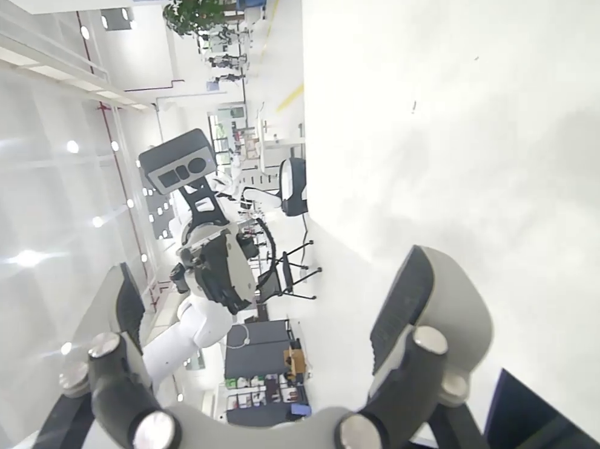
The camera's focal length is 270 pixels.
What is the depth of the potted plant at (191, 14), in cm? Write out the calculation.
Real span: about 102.2 cm
Edge pixels: (166, 23), (224, 3)
Span in pixels = sqrt((224 - 166)^2 + (23 - 3)^2) = 61 px
Distance from the camera = focal length * real span / span in pixels = 270 * 102.2 / 61 = 452.4 cm
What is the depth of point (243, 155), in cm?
308.9
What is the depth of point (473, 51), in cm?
20.3
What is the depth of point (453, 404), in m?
0.071
